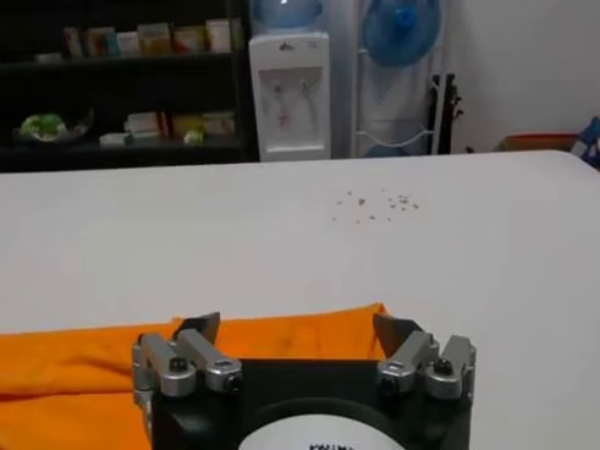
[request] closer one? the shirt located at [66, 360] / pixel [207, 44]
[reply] shirt located at [66, 360]
